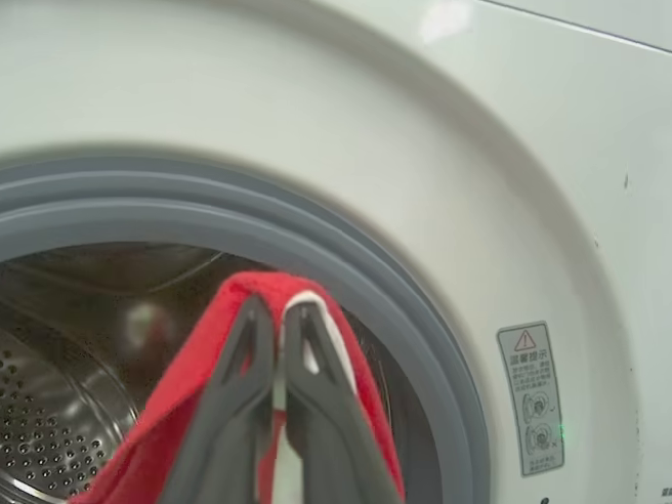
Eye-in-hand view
<question>Give an estimate of the distance between the surface at [656, 108] and the surface at [638, 203]. Reply in plain English.</question>
<answer>My estimate is 4 centimeters.</answer>
<question>Distance between the white front-loading washing machine at pixel [544, 176] and the surface at [620, 471] please
Reply in plain English.</question>
<answer>About 15 centimeters apart.</answer>
<question>How far into the scene is the white front-loading washing machine at pixel [544, 176], counting from the camera? Reply in plain English.</question>
<answer>20 centimeters or so.</answer>
<question>Identify the one closer to the camera: the surface at [638, 203] or the surface at [233, 199]. Reply in plain English.</question>
<answer>That's the surface at [233, 199].</answer>
